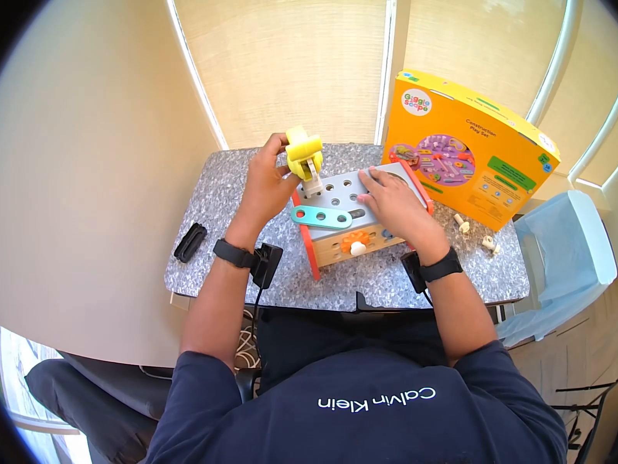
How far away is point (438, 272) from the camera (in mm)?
293

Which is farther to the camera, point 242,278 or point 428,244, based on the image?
point 242,278

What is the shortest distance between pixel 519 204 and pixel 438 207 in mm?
225

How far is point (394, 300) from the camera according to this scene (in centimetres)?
46.2

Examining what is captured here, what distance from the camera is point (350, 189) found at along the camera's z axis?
421 millimetres

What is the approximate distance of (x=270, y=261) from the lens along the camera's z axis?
35.6 cm

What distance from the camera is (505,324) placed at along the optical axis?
0.785m

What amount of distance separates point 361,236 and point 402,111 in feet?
0.931

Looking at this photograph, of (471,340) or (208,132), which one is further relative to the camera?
(208,132)

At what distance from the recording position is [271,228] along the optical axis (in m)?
0.575

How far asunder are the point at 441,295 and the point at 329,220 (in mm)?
214

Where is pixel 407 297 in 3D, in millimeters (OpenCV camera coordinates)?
(209, 140, 462)

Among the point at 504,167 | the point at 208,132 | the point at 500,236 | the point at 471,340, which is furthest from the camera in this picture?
the point at 208,132

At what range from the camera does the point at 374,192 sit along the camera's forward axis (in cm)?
37.5

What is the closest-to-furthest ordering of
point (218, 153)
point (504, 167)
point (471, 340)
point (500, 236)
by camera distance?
1. point (471, 340)
2. point (504, 167)
3. point (500, 236)
4. point (218, 153)

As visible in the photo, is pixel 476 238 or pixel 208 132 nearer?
pixel 476 238

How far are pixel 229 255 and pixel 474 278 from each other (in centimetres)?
53.2

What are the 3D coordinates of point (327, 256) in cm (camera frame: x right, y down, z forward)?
(3.4, 4.5, 42.9)

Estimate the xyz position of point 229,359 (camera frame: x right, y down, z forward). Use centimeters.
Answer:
(-12.9, 20.0, 32.3)

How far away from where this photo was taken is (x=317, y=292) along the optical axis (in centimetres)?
48.8

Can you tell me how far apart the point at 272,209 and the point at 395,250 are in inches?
12.67

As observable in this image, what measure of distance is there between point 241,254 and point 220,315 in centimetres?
9.4

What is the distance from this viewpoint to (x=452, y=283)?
0.946ft
